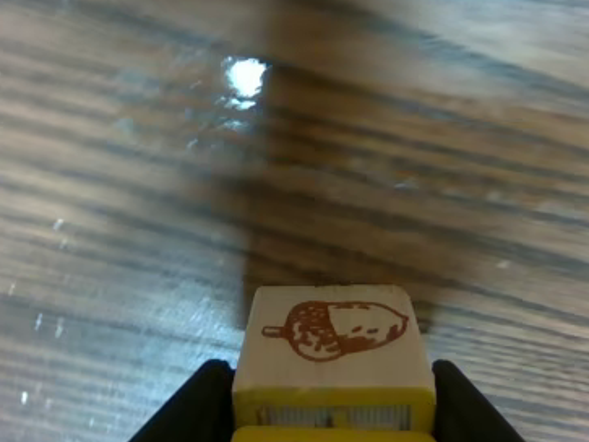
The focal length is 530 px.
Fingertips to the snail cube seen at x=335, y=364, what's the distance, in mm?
17 mm from the fingertips.

